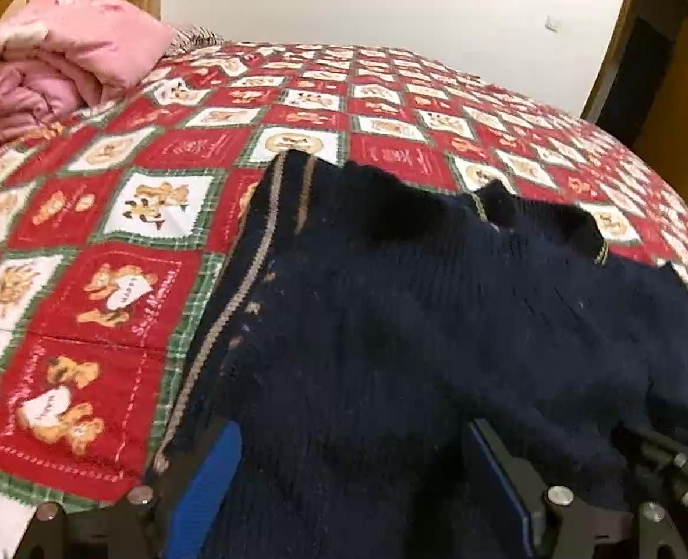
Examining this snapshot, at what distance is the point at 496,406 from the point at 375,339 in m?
0.06

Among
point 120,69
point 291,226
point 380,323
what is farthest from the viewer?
point 120,69

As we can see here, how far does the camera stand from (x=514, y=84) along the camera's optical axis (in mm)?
1708

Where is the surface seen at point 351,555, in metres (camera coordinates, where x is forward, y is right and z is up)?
(0.088, 0.002, -0.087)

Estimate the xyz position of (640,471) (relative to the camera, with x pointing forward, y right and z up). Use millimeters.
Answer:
(107, 144, -85)

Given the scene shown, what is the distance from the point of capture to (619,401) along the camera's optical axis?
0.459ft

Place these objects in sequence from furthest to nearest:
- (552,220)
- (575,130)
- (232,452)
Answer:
(575,130), (552,220), (232,452)

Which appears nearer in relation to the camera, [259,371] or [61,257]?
[259,371]

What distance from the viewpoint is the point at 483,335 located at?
0.509ft

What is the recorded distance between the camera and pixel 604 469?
0.361 feet

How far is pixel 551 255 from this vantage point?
22.0 cm

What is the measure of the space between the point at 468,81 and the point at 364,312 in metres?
1.02

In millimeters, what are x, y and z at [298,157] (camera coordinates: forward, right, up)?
(206, -27, 75)

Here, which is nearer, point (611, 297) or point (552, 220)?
point (611, 297)

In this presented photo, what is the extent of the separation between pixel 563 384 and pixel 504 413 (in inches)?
1.73

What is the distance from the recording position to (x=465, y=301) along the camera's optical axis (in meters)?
0.17

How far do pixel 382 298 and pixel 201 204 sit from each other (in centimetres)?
15.4

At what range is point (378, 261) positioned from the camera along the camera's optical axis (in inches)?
7.01

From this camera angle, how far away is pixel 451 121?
48.2cm

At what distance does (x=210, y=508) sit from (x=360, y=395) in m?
0.07

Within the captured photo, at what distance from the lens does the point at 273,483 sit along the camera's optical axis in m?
0.10

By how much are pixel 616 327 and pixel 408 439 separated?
0.18m
